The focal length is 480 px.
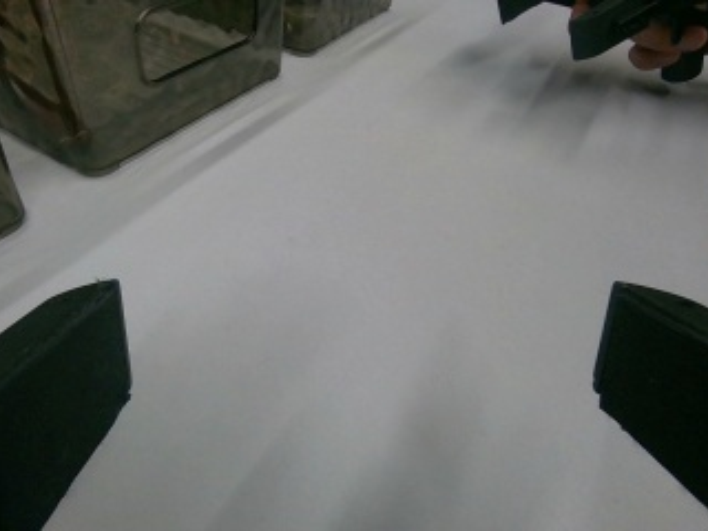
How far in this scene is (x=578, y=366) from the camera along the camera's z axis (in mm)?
180

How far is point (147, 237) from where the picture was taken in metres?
0.188

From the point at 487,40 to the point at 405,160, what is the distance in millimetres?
209

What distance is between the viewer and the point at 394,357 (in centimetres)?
16.9

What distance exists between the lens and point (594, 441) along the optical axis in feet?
0.524

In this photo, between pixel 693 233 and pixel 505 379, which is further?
pixel 693 233

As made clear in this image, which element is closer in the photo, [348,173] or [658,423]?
[658,423]

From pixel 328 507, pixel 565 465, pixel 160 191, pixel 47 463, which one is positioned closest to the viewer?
pixel 47 463

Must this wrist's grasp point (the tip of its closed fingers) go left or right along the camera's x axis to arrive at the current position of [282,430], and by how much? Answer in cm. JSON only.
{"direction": "left", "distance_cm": 2.3}

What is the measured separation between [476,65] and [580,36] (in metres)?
0.103

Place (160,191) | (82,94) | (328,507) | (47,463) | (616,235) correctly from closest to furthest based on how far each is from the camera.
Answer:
(47,463), (328,507), (82,94), (160,191), (616,235)

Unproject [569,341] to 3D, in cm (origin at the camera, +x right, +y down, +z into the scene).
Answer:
(8.1, 2.9, 18.8)

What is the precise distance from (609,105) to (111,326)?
0.366m

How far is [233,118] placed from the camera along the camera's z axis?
10.24 inches

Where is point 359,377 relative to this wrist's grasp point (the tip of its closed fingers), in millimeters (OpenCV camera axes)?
(0, 30, 47)

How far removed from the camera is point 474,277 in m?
0.203

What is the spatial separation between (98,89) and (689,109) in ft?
1.259

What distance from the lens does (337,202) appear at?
0.734 ft

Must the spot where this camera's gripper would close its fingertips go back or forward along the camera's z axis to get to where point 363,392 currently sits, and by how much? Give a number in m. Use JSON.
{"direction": "forward", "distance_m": 0.043}

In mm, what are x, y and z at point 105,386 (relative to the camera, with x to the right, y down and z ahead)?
(-42, 20, 78)

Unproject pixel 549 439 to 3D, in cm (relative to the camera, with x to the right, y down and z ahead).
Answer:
(6.2, 5.6, 15.8)

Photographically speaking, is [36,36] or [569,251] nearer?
[36,36]

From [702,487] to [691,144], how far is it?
32.3 centimetres

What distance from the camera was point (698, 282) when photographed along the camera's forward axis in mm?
225

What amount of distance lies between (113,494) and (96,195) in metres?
0.130

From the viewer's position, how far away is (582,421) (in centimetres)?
16.4

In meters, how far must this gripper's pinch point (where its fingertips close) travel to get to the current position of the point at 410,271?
0.089
